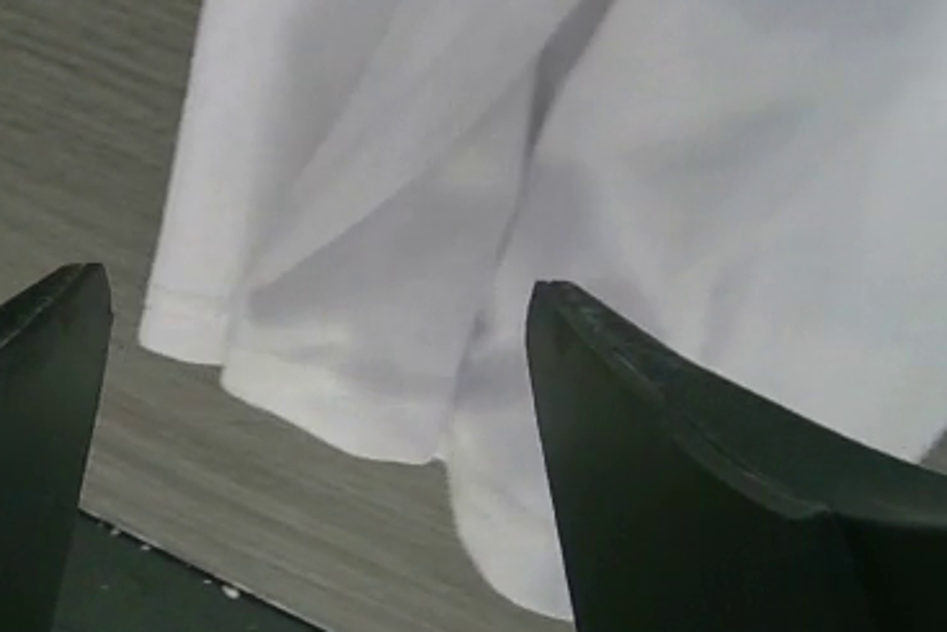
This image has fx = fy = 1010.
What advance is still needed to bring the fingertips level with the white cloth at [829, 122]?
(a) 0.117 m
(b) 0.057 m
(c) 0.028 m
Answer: (b) 0.057 m
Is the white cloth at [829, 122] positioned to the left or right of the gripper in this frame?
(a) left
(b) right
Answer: (b) right
